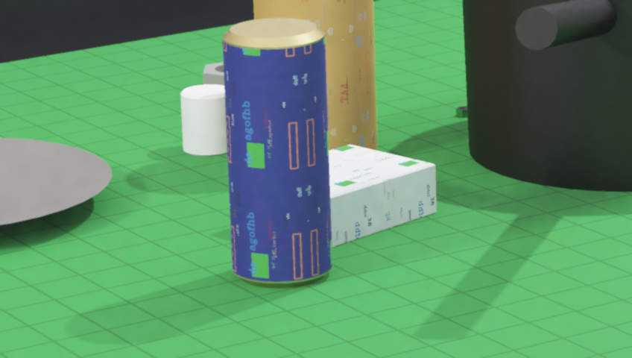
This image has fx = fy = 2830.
Operator: So which is further, the can at (278, 152) or the cylinder at (203, 120)?
Robot: The cylinder
Operator: Who is nearer to the camera, pixel (386, 27) or pixel (402, 347)?
Robot: Pixel (402, 347)
Operator: depth from camera for pixel (36, 99)
Robot: 1.88 m
